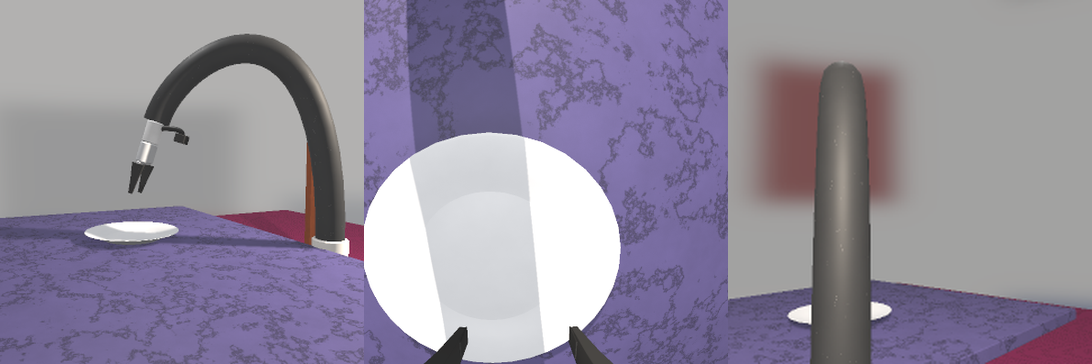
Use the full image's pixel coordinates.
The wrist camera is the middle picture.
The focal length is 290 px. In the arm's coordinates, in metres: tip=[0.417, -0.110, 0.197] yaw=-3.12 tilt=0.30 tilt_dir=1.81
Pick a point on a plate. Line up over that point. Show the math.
Plate: pixel (491, 246)
Spot straight below the gripper: (509, 247)
Error right in the picture ≈ -0.018 m
Error up in the picture ≈ 0.002 m
Picture right, in the arm's axes = (cos(yaw), sin(yaw)) = (cos(-3.12), sin(-3.12)) = (-1.000, -0.022)
Picture up, in the arm's axes = (-sin(yaw), cos(yaw)) = (0.022, -1.000)
Move = error right × picture right + error up × picture up = -0.018 × (-1.000, -0.022) + 0.002 × (0.022, -1.000) = (0.018, -0.002) m
Target = tip + move = (0.417, -0.110) + (0.018, -0.002) = (0.435, -0.112) m
Distance to move = √(0.018² + (-0.002)²) = 0.018 m
Lined up before the move (within 0.02 m)? 0.018 < 0.02, so yes
